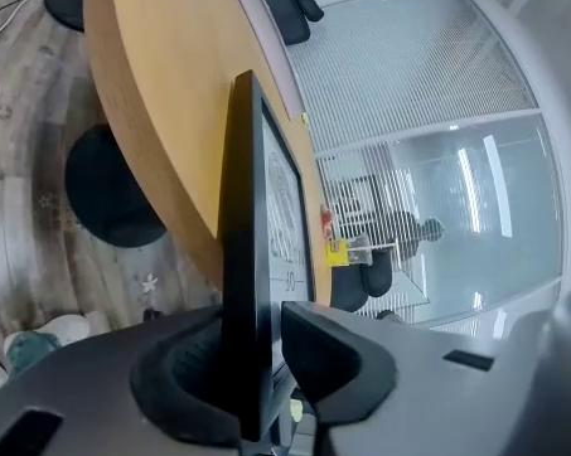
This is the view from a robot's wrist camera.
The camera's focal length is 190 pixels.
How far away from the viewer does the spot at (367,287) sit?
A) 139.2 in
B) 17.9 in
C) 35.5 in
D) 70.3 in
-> C
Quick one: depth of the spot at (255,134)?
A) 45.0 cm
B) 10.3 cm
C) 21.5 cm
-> B
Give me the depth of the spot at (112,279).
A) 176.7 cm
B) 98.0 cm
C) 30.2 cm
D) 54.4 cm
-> D
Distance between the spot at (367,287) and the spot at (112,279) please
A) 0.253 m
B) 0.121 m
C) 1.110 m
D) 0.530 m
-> C
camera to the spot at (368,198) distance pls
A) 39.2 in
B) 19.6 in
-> A
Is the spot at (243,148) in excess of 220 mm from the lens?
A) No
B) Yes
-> A
